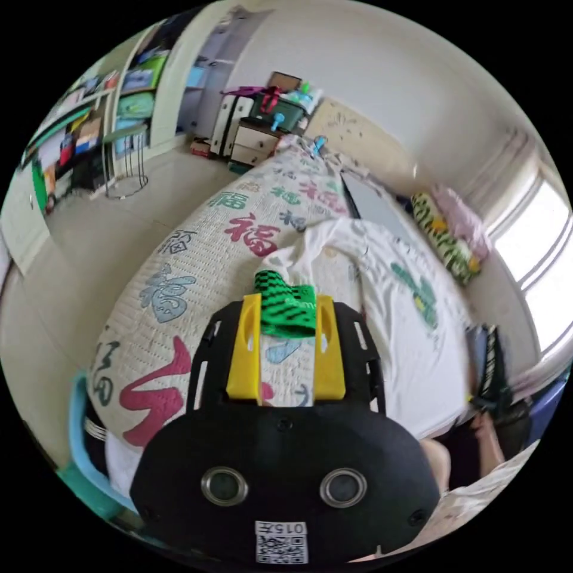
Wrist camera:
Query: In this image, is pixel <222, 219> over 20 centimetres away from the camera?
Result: Yes.
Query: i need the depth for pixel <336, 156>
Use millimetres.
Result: 1552
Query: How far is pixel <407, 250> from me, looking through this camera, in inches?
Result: 31
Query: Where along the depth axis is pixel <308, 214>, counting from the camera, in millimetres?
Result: 582
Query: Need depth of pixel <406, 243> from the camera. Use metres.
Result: 0.84
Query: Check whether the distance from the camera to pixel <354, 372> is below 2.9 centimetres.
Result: No.
